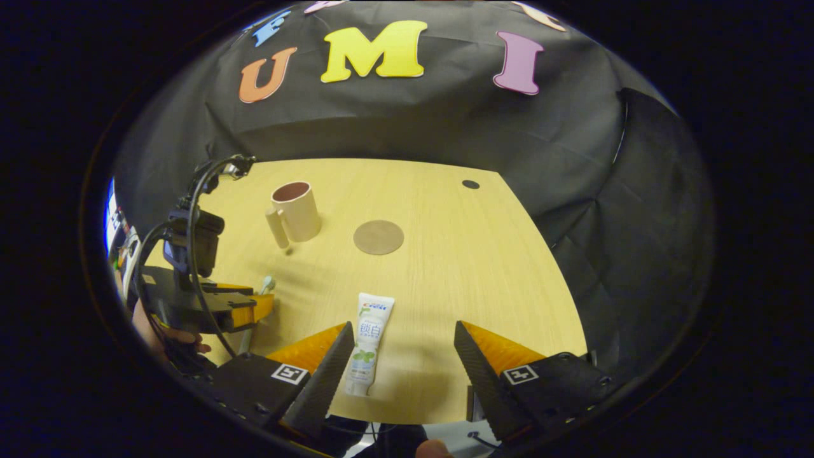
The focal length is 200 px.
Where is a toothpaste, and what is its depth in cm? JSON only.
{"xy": [374, 304], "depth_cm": 24.8}
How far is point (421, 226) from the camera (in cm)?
40.5
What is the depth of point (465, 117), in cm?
57.2
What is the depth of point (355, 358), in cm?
18.0
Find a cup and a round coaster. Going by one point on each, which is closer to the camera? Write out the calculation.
Cup: pixel (292, 217), depth ≈ 31.0 cm
Round coaster: pixel (377, 236), depth ≈ 37.3 cm
Depths: 31.0 < 37.3
Answer: cup
